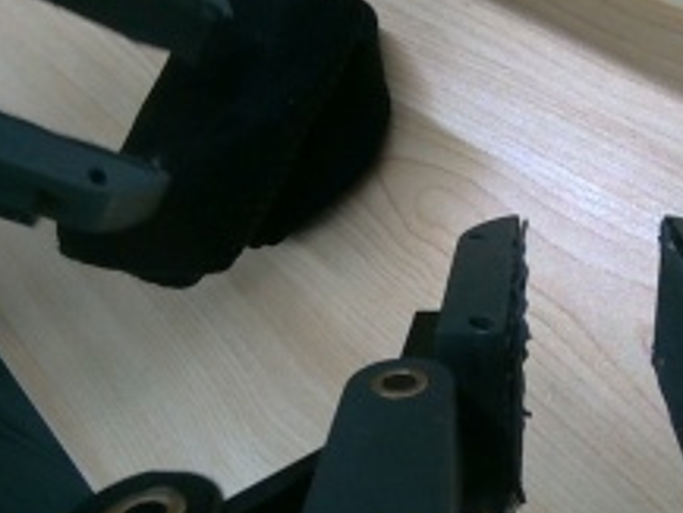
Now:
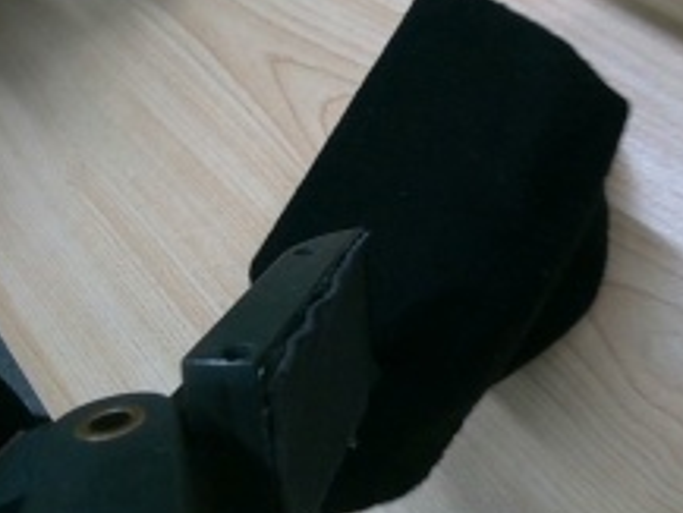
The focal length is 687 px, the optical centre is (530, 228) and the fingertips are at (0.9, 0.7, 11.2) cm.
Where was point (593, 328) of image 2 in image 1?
[381, 190]
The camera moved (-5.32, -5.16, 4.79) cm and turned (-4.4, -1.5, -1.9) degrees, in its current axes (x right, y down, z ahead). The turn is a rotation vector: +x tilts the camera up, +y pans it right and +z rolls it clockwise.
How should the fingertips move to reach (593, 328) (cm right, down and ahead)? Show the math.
Match in image 1: (381, 190)
Lens distortion: small
Corrected for the turn = (381, 190) rotated by (4.4, 1.5, 1.9) degrees = (401, 132)
Disparity in y = 132 - 328 = -196 px
Pixels from centre = 132 - 228 = -96 px
Depth = (focal length · move down - pixels from centre · move ahead) / disparity = (687 · (-5.16) - (-96) · 4.79) / (-196) = (-3544.92 - (-459.84)) / (-196) = -3085.08 / (-196) = 15.7 cm
Right of the camera = (x - centre x) · depth / focal length = (593 - 530) · 15.7 / 687 = 1.4 cm
Down from the camera = (y - centre y) · depth / focal length = (328 - 228) · 15.7 / 687 = 2.3 cm
Offset = (right, down, depth) - fingertips = (1.4, 2.3, 15.7) - (0.9, 0.7, 11.2) = (0.5, 1.6, 4.5) cm
If I closed now, would that point be between the fingertips? no
